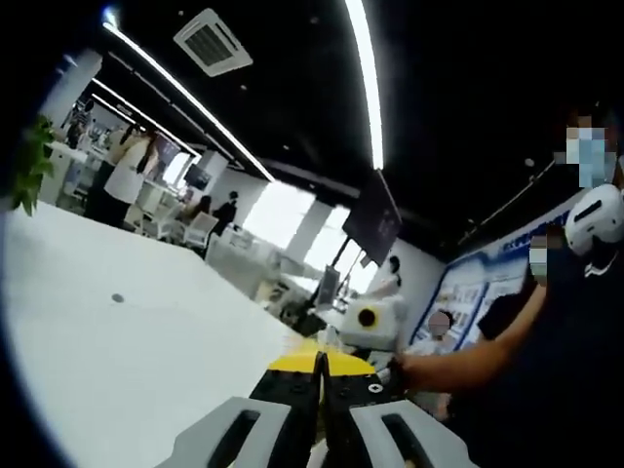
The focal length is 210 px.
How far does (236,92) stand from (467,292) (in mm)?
4577

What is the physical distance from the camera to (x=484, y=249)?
2.354m

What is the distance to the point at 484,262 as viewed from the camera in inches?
85.62

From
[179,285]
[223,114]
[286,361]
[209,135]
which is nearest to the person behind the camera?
[286,361]

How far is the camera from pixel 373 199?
95.2cm

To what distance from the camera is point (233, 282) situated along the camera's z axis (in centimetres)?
113.5

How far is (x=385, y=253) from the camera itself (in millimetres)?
1308

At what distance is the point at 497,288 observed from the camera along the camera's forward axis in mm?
1550

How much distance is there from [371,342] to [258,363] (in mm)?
398

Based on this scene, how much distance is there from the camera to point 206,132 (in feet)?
13.269

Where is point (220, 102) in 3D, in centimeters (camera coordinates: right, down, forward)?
(-187.5, -276.5, 270.9)

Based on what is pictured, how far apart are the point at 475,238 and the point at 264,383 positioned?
3.670 meters

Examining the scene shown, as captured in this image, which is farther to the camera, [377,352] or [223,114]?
[223,114]

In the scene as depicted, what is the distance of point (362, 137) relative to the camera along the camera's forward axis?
2.575 metres

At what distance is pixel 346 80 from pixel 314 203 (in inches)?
137.01

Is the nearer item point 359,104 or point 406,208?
point 359,104

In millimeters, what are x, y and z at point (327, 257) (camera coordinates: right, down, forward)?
(106, 120, 4669)

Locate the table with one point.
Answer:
[127, 351]
